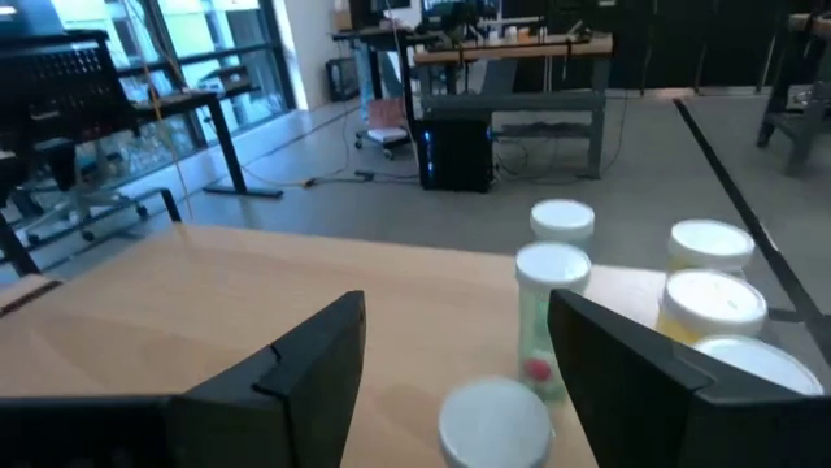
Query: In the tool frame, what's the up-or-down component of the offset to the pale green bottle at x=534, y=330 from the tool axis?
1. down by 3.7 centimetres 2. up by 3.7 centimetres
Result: 1.
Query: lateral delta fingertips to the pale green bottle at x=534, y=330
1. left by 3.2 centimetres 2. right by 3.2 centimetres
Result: 2.
